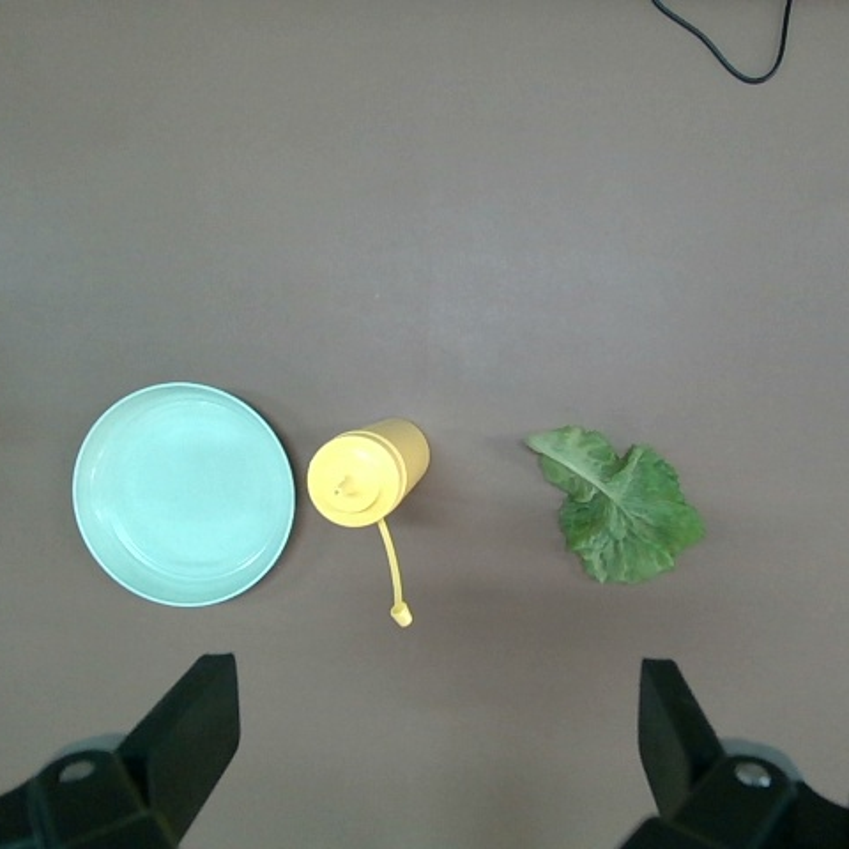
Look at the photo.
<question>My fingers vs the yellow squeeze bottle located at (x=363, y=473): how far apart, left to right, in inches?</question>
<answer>left: 2.7</answer>
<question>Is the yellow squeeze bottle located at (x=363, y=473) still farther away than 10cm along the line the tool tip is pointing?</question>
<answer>Yes.</answer>
